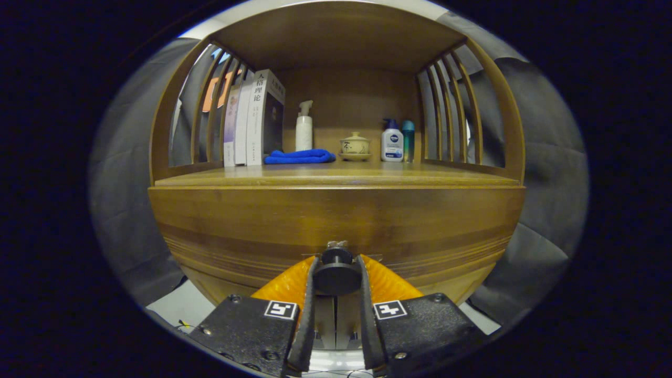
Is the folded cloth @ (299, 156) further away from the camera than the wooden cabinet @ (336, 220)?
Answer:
yes
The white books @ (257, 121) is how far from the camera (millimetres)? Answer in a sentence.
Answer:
The z-distance from the camera to the white books @ (257, 121) is 292 millimetres.
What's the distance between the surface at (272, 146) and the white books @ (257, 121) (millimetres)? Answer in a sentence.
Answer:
The surface at (272, 146) and the white books @ (257, 121) are 97 millimetres apart.
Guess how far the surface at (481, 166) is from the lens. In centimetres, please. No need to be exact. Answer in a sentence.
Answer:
Looking through the camera, the surface at (481, 166) is about 22 centimetres away.
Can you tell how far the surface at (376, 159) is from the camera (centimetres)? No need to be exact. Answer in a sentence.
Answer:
Seen from the camera, the surface at (376, 159) lies at a depth of 47 centimetres.
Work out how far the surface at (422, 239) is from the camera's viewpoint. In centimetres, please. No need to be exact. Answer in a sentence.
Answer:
The distance between the lens and the surface at (422, 239) is 14 centimetres.
